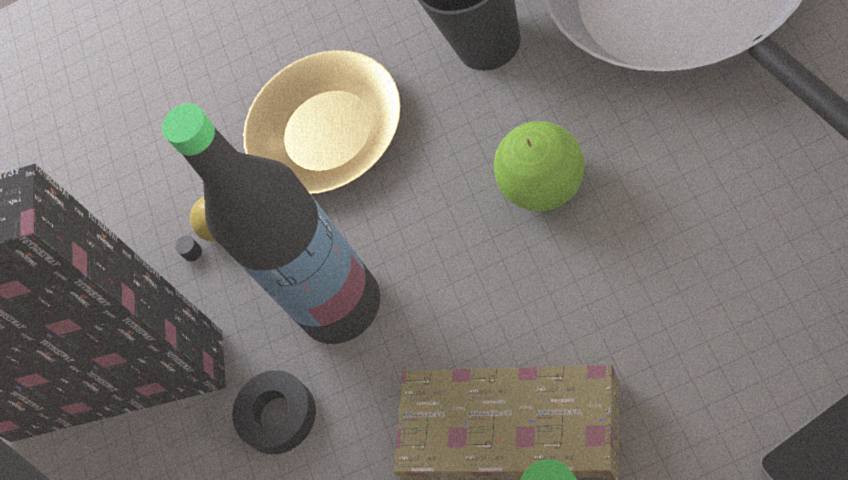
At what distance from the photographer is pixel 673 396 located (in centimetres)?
96.1

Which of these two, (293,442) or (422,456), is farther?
(293,442)

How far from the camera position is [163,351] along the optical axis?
0.998 metres

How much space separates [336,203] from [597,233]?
0.791 feet

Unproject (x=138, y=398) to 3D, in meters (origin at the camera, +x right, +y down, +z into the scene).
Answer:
(-0.244, 0.135, 1.070)

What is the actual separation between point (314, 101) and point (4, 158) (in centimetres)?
33.6

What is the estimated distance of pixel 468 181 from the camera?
3.608 feet

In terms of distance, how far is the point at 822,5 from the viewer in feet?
3.530

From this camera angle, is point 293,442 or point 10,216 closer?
point 10,216

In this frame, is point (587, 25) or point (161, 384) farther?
point (587, 25)

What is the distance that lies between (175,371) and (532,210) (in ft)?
1.061

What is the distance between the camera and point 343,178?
3.664 feet

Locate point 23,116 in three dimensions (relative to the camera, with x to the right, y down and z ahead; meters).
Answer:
(-0.411, -0.127, 1.287)

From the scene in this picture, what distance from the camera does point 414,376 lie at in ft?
3.245

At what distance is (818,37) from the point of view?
1063 mm

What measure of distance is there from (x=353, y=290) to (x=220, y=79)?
32.6 cm

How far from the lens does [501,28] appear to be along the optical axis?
3.587 ft
